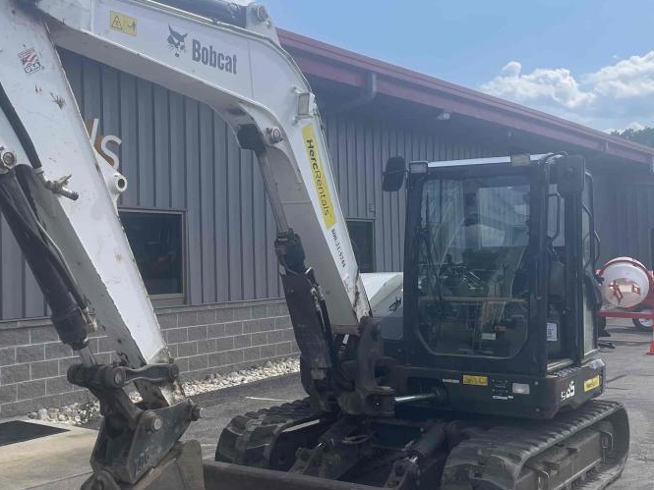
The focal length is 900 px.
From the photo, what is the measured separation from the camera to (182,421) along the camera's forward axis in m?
4.45

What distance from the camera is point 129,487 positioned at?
4217 millimetres

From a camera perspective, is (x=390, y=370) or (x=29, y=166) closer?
(x=29, y=166)

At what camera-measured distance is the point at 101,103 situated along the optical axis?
35.6ft

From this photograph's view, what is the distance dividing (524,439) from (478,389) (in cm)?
48

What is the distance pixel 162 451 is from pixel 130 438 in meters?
0.19

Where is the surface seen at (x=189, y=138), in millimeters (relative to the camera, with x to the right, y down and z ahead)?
(-1887, -1455, 12282)

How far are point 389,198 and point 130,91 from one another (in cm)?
667

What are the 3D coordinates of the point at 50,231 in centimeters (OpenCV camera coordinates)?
(-132, -7, 427)

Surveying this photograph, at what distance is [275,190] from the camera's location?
18.8 feet

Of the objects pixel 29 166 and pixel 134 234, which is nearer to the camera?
pixel 29 166

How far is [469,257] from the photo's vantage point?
6470mm

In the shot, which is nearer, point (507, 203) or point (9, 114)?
point (9, 114)

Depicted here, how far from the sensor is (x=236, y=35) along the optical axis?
17.7 ft

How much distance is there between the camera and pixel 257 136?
18.1 feet

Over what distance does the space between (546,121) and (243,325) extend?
9.71 meters

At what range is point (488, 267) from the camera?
20.9ft

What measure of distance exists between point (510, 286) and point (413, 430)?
4.18ft

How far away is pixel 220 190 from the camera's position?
505 inches

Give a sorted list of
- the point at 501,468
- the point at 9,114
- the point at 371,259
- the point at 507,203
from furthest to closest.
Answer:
the point at 371,259 → the point at 507,203 → the point at 501,468 → the point at 9,114

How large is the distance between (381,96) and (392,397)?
31.3ft

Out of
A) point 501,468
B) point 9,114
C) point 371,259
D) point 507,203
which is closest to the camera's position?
point 9,114

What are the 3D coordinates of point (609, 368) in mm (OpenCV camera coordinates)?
(4305, 1893, 13995)
